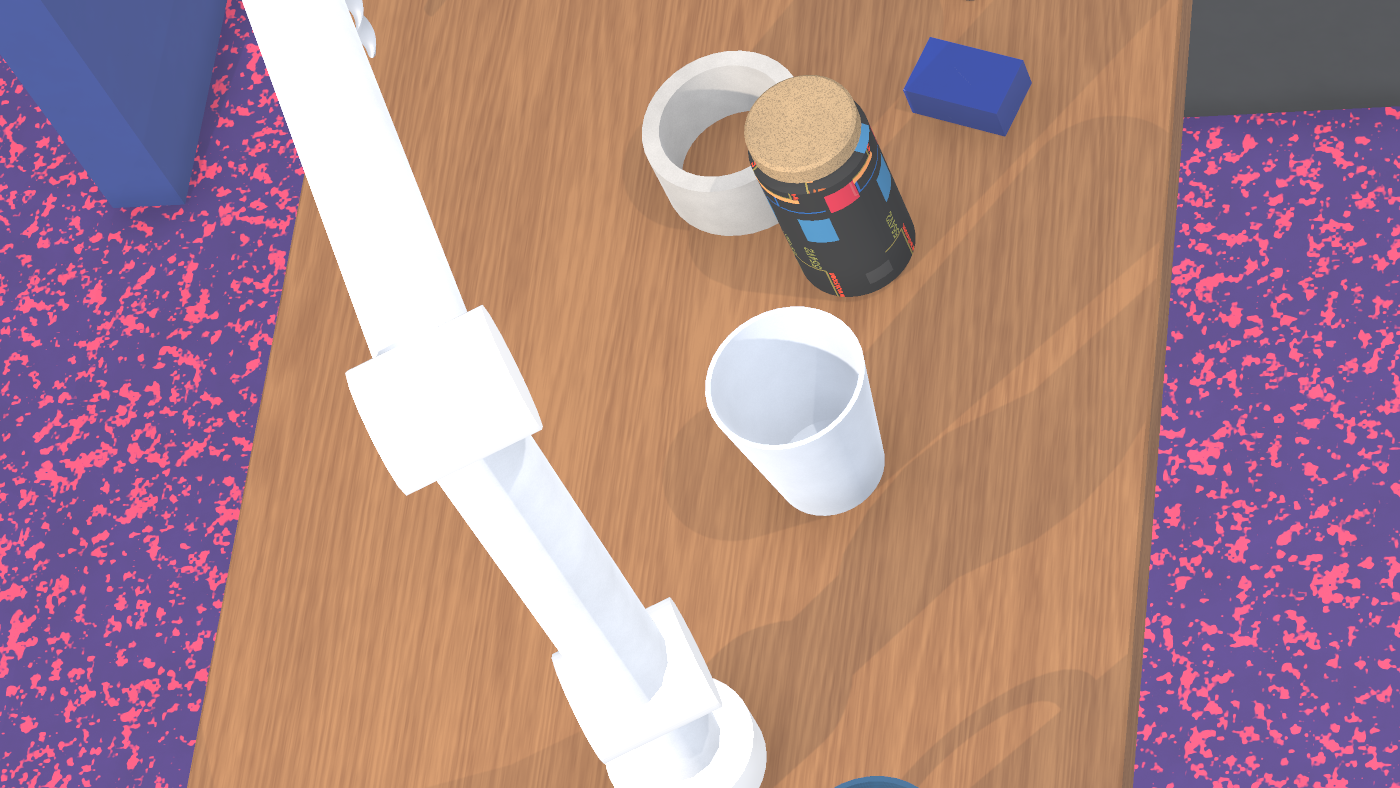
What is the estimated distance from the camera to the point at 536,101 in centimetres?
255.1

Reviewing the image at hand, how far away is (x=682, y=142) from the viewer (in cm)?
249.3

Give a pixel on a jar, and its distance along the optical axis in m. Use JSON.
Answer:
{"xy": [829, 186], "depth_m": 2.318}

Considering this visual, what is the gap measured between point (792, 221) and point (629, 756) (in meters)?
0.313

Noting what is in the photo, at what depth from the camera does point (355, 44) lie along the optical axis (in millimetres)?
2079

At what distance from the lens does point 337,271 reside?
2529mm

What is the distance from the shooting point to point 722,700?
227.2cm

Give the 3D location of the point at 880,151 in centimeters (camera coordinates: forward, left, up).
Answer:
(235.6, -10.0, 13.4)

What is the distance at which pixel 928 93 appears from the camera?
96.23 inches

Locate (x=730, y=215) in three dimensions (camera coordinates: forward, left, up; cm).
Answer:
(244.3, -1.7, 10.2)

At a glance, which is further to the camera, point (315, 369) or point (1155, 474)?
point (315, 369)

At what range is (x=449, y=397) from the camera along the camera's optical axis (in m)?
1.887

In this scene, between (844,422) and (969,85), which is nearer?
(844,422)

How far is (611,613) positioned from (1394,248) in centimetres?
143.1

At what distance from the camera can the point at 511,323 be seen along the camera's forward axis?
2.475 meters

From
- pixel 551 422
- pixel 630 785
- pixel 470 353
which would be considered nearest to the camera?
pixel 470 353

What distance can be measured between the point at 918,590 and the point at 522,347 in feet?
0.984

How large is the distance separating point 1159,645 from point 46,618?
3.101 feet
